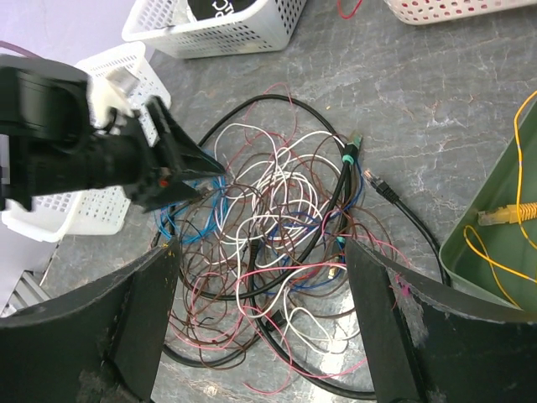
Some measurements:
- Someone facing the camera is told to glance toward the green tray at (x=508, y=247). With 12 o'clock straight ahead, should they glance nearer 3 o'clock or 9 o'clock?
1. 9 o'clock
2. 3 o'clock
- 1
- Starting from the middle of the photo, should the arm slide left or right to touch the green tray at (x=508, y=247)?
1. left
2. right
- 2
